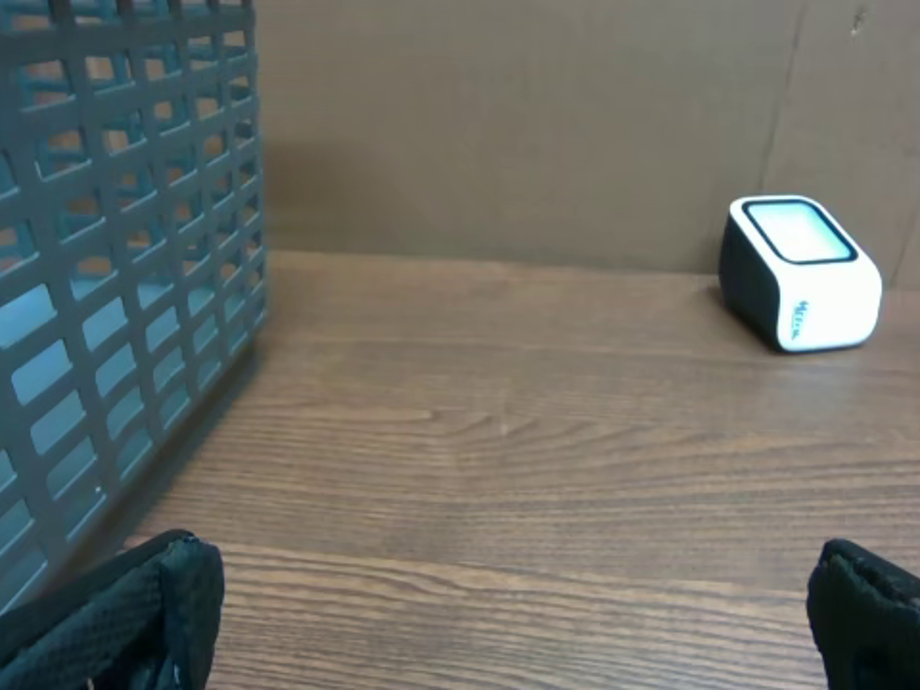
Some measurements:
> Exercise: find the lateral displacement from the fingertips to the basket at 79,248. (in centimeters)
left by 16.1
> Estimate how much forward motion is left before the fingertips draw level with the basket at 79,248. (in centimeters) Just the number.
15.3
